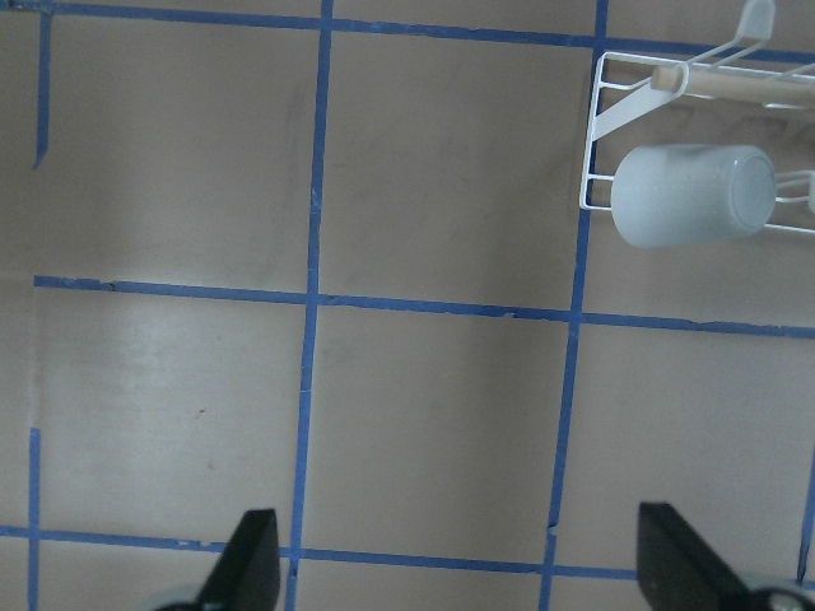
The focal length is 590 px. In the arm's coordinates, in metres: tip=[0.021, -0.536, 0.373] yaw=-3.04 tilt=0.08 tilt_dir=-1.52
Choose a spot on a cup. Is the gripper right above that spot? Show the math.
Cup: pixel (678, 194)
Going straight down, the gripper lands at: (423, 357)
Gap right in the picture ≈ 0.166 m
Gap up in the picture ≈ 0.122 m
Picture right, in the arm's axes = (cos(yaw), sin(yaw)) = (cos(-3.04), sin(-3.04)) = (-0.995, -0.101)
Picture up, in the arm's axes = (-sin(yaw), cos(yaw)) = (0.101, -0.995)
Move = gap right × picture right + gap up × picture up = 0.166 × (-0.995, -0.101) + 0.122 × (0.101, -0.995) = (-0.153, -0.138) m
Goal = tip + move = (0.021, -0.536) + (-0.153, -0.138) = (-0.132, -0.674) m
Length of the move = √((-0.153)² + (-0.138)²) = 0.206 m
Lined up (within 0.02 m)? 0.206 ≥ 0.02, so no
